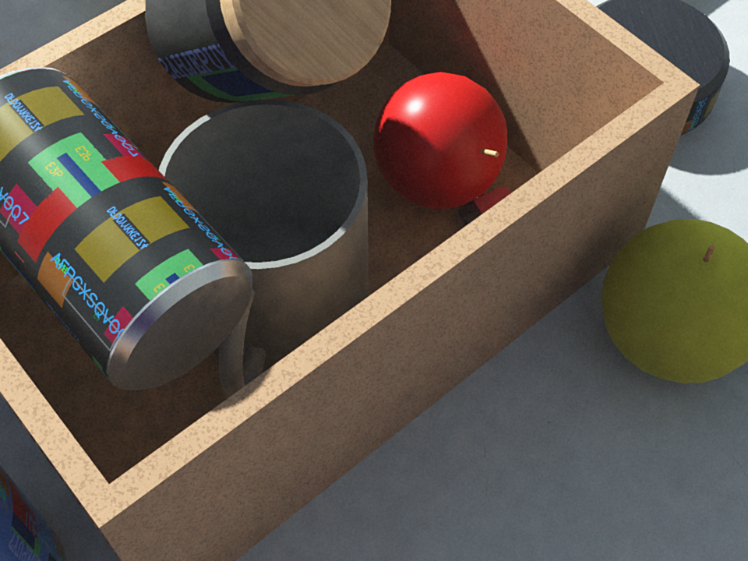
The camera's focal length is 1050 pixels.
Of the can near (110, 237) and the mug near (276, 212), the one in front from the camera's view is the can.
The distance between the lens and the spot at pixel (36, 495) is 0.478 m.
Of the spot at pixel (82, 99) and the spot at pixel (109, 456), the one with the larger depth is the spot at pixel (109, 456).
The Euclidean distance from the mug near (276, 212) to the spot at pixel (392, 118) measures 0.077 m.
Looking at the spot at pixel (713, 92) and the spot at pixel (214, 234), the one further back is the spot at pixel (713, 92).
